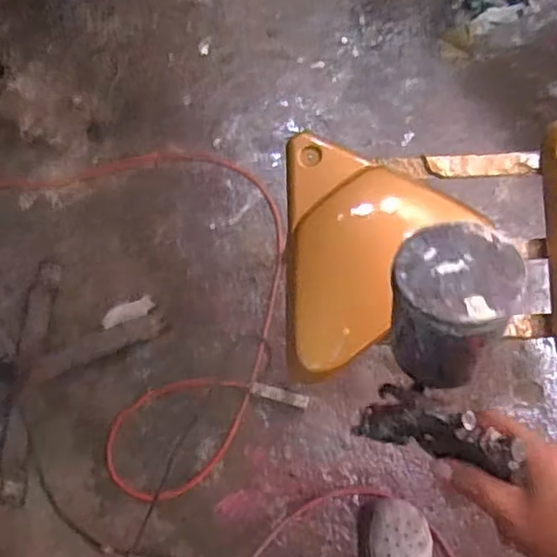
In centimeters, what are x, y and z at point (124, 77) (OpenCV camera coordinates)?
(-33.0, -42.6, 136.0)

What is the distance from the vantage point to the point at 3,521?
1130 millimetres

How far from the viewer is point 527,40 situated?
1.397 m

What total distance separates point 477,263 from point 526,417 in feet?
3.009

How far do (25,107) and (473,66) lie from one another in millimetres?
949

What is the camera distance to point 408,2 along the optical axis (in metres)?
1.390

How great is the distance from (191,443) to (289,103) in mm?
728

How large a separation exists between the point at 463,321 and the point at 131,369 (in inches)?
37.93

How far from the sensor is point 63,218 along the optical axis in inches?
50.81

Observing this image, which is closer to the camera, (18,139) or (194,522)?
(194,522)

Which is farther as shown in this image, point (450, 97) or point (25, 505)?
point (450, 97)

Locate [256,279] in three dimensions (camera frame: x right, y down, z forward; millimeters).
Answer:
(-47, 5, 1276)

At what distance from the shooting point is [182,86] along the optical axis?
135.3cm

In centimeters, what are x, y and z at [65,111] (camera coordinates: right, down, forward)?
(-44.7, -34.6, 132.4)

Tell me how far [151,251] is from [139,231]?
4.8 centimetres

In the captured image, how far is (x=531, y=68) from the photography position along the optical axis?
140.6 centimetres

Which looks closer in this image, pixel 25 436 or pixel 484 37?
pixel 25 436

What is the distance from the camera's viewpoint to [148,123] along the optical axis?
1.334m

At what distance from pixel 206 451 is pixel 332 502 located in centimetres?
25.5

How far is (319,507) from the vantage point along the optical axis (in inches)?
44.99

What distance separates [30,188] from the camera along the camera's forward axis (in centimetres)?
129.6
